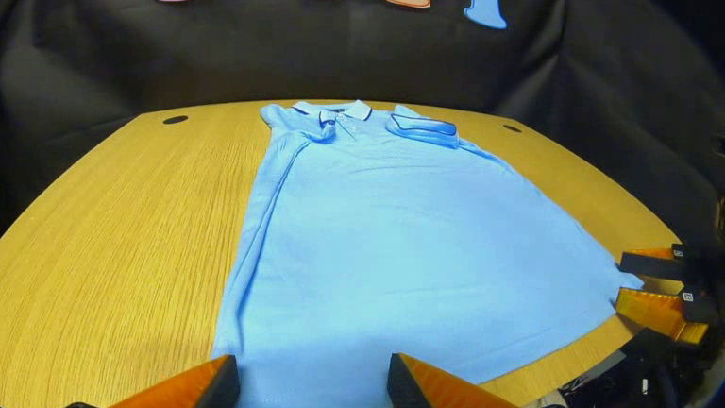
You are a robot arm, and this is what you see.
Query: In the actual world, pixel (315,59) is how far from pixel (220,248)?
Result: 61.2 cm
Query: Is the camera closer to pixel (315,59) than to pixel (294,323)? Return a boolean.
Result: False
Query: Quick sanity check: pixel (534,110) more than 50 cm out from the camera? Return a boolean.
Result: True
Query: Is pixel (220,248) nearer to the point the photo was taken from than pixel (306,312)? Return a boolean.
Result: False
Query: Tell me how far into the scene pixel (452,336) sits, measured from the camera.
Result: 16.6 cm
